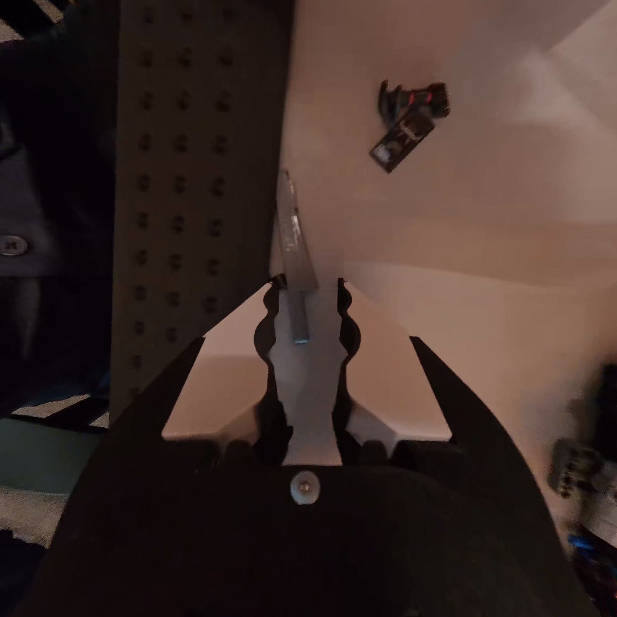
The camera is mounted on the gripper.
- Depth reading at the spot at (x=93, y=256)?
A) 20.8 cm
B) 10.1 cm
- A) 20.8 cm
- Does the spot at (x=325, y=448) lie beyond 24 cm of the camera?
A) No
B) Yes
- A) No
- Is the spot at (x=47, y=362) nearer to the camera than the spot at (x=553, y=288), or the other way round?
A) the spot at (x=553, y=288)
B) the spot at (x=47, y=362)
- A) the spot at (x=553, y=288)
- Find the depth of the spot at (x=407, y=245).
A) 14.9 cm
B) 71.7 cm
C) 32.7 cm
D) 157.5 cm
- A) 14.9 cm
